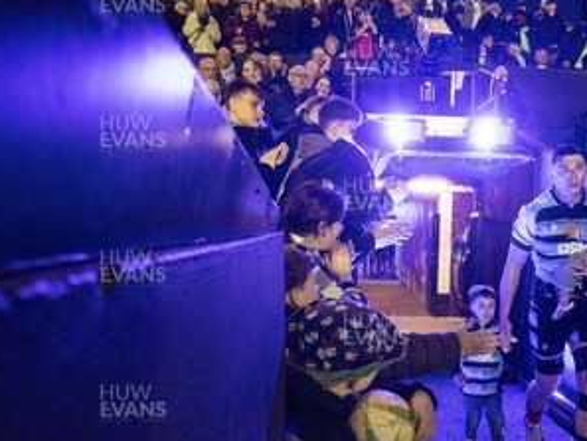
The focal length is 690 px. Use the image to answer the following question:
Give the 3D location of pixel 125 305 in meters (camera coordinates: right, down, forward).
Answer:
(-0.23, 0.12, 1.00)

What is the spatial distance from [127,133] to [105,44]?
14 cm

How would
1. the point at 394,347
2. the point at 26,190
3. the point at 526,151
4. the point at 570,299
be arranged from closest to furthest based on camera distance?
the point at 26,190 → the point at 394,347 → the point at 570,299 → the point at 526,151

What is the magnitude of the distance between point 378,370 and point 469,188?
6.35 m

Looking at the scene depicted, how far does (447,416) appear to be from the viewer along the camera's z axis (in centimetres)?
609

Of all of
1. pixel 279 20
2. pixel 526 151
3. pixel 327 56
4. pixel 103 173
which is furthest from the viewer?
pixel 279 20

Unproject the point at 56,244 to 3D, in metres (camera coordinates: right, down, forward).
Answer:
(-0.25, 0.03, 0.78)

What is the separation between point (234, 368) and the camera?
1.68 metres

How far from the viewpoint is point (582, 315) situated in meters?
4.69

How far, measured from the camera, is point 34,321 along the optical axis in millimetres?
701

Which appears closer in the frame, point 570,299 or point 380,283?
point 570,299

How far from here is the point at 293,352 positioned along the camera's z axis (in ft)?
9.73

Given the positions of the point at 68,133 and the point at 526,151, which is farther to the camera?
the point at 526,151

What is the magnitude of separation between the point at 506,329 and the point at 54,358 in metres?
4.85

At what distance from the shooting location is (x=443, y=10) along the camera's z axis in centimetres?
1402

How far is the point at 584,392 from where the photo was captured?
4.67 m

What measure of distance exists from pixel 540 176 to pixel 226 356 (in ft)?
19.8

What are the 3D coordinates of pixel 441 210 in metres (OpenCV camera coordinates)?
(2.02, -0.14, 9.25)

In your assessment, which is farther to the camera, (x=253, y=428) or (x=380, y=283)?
(x=380, y=283)

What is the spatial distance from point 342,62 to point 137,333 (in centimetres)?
1105

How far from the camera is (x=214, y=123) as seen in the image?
5.30ft

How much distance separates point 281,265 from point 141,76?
1.67 meters

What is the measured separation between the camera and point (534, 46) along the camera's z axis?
45.1ft
